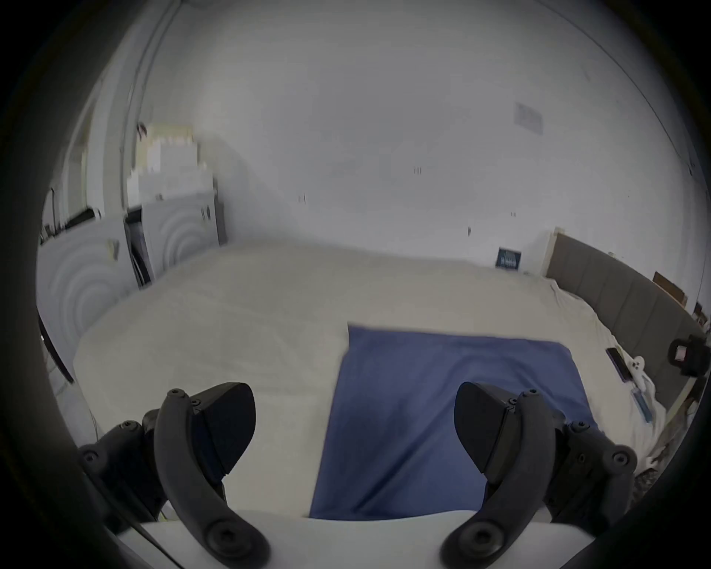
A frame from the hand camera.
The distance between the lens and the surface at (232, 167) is 110.7 centimeters.
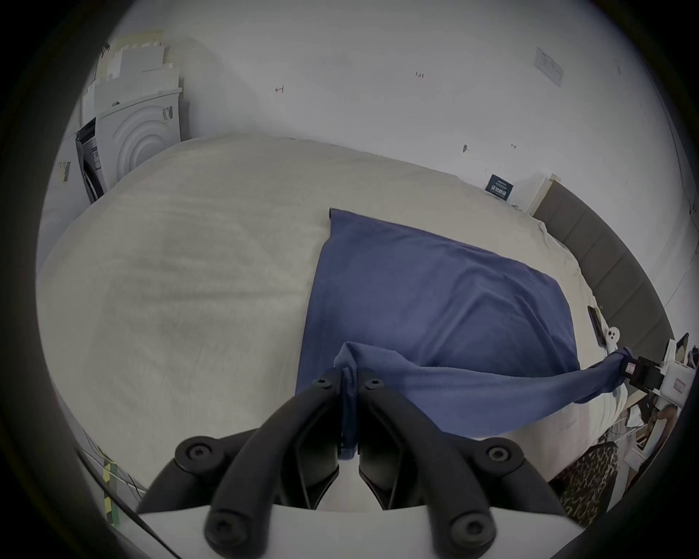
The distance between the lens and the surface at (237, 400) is 15.7 centimeters.
